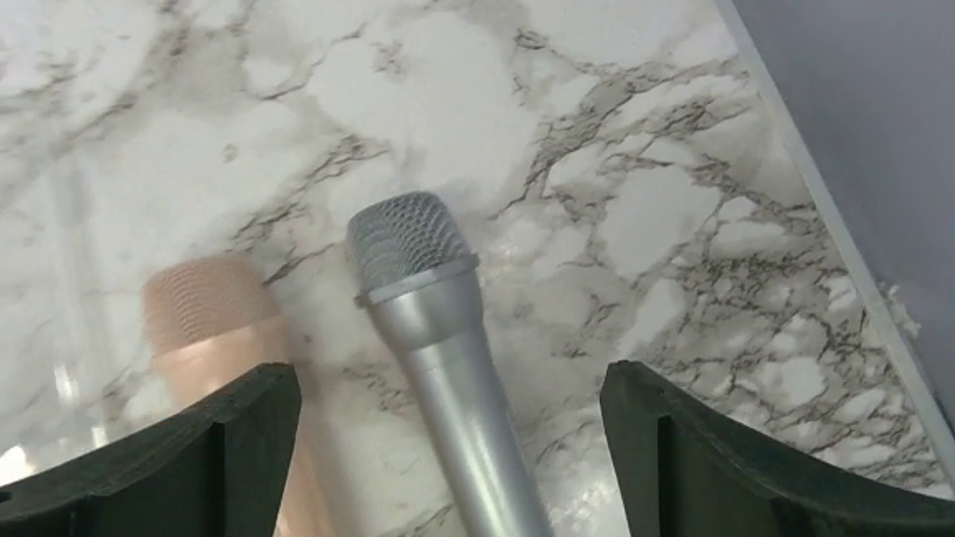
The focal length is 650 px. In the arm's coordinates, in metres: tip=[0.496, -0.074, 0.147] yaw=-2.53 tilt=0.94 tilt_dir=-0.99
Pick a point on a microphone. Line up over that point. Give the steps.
Microphone: pixel (415, 263)
Where the gripper would land: (448, 364)
Offset right in the image ≈ -0.011 m
Offset up in the image ≈ 0.036 m
Image right, in the arm's axes = (cos(yaw), sin(yaw)) = (cos(-2.53), sin(-2.53)) = (-0.819, -0.574)
Image up, in the arm's axes = (-sin(yaw), cos(yaw)) = (0.574, -0.819)
Move = offset right × image right + offset up × image up = -0.011 × (-0.819, -0.574) + 0.036 × (0.574, -0.819) = (0.030, -0.023) m
Goal = tip + move = (0.496, -0.074) + (0.030, -0.023) = (0.526, -0.097) m
Distance to move = √(0.030² + (-0.023)²) = 0.038 m
Lined up to begin with (within 0.02 m)? 0.038 ≥ 0.02, so no
